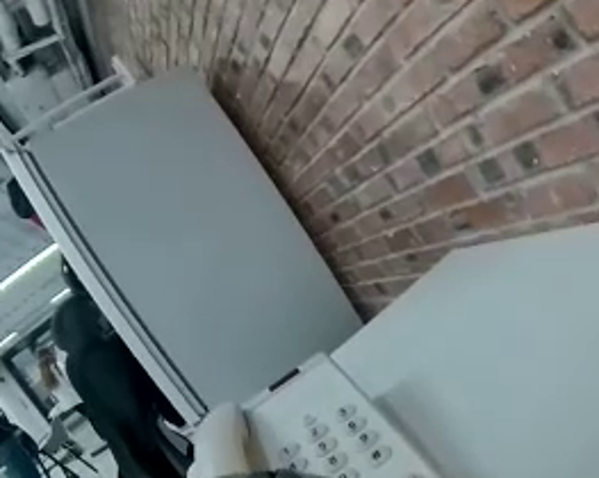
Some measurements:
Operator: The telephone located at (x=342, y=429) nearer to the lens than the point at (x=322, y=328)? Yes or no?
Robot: yes
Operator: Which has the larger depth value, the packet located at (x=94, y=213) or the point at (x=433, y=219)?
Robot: not in this picture
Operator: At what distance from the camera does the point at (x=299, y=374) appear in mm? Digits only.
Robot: 339
